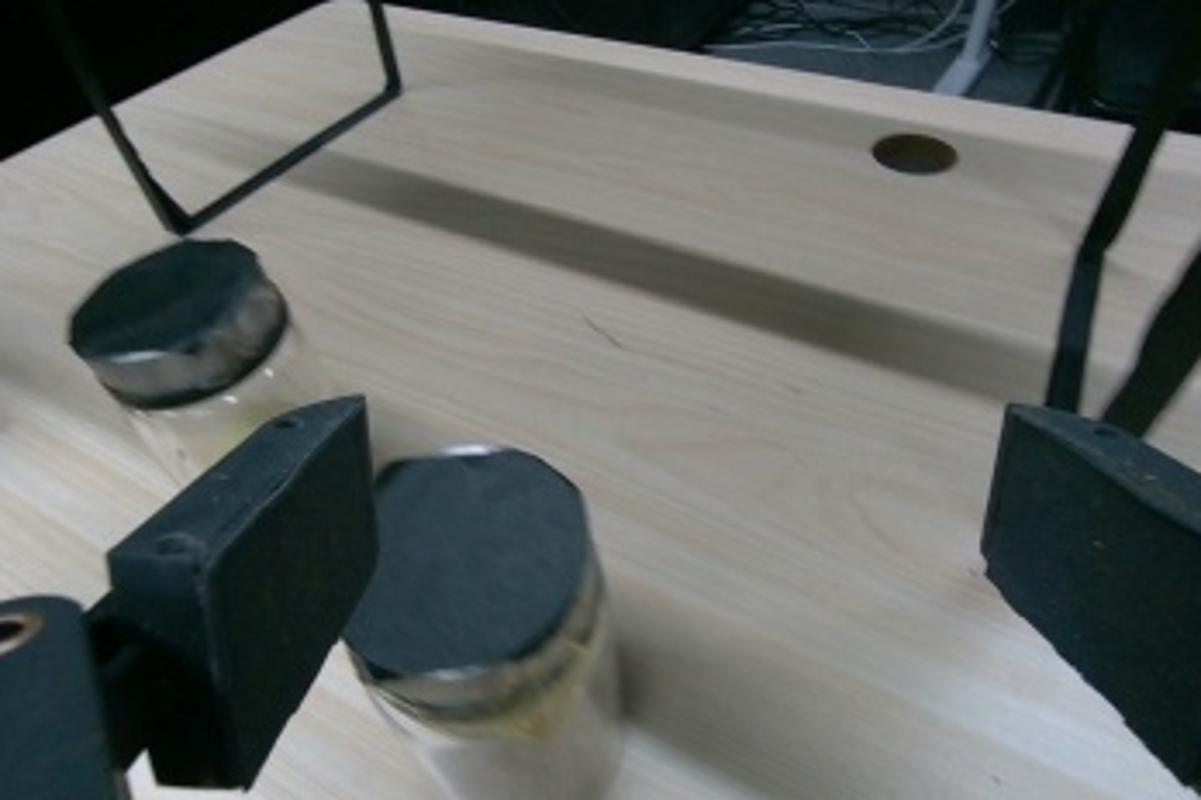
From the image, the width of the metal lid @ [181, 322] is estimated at 2.0 in.
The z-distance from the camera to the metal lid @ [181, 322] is 8.0 in.
